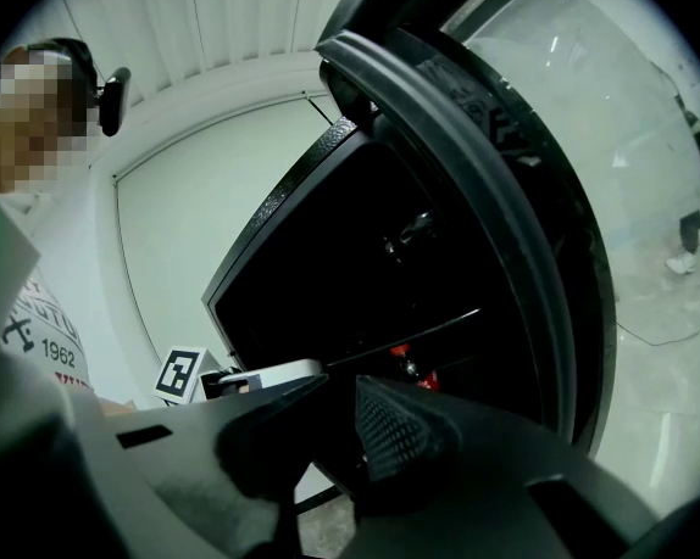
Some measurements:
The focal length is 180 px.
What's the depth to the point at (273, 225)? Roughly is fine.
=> 16 cm
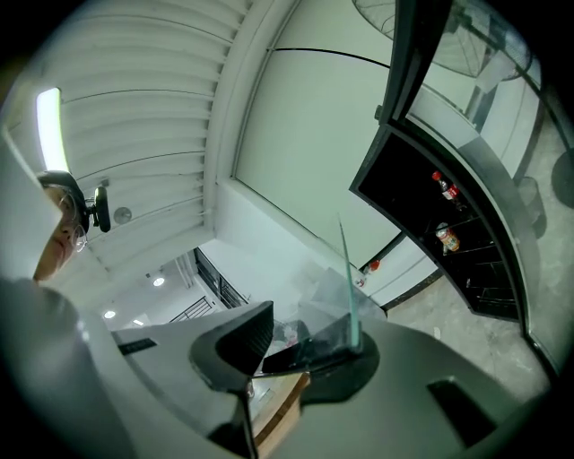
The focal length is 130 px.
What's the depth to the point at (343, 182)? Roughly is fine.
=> 113 cm
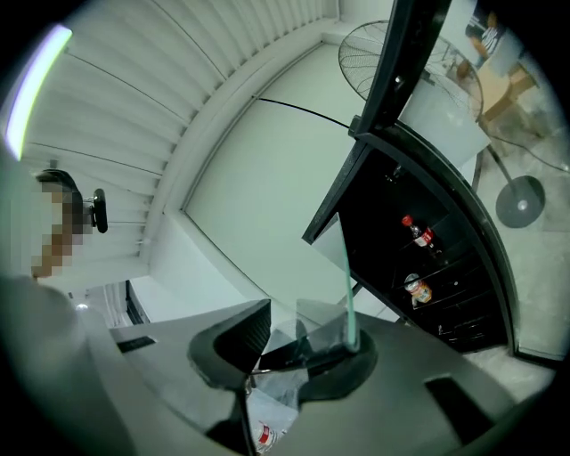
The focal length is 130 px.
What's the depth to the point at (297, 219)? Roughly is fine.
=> 115 cm
